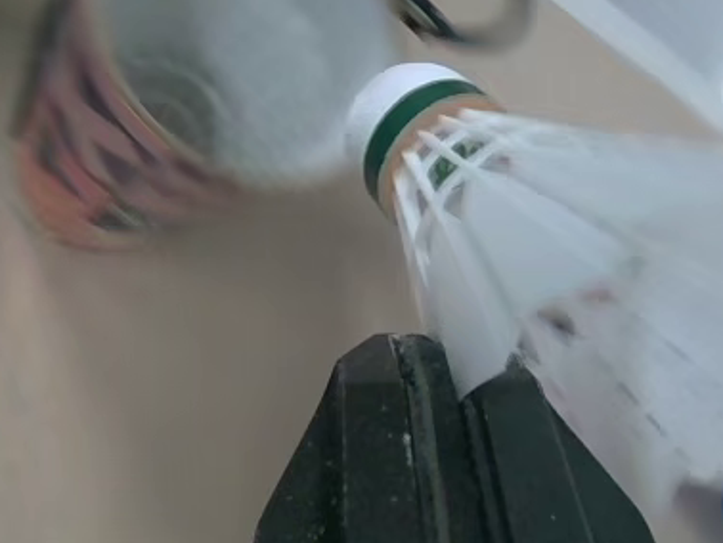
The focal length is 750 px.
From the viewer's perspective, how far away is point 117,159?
186mm

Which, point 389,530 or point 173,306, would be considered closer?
point 389,530

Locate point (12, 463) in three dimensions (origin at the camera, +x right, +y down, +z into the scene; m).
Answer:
(-0.092, 0.051, 0.196)

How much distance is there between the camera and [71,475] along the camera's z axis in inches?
8.00

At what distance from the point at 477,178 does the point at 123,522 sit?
0.15 metres

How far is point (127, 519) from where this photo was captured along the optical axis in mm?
206

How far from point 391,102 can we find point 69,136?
0.361ft

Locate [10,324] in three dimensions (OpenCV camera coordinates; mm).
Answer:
(-102, 15, 216)

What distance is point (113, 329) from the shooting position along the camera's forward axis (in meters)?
0.23

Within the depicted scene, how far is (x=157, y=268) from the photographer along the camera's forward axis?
0.26 m

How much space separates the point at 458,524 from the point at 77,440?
17.4 centimetres

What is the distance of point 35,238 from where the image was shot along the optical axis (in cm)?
23.5

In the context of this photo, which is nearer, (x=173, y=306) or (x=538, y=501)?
(x=538, y=501)

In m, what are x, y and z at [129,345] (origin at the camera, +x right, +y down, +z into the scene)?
(-0.073, 0.023, 0.235)

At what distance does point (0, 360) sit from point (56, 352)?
0.02m

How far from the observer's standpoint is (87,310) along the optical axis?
233mm

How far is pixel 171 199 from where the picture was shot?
0.643 ft

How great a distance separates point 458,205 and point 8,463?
0.15 meters

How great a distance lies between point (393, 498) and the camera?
6.1 centimetres

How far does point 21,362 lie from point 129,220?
0.166 feet
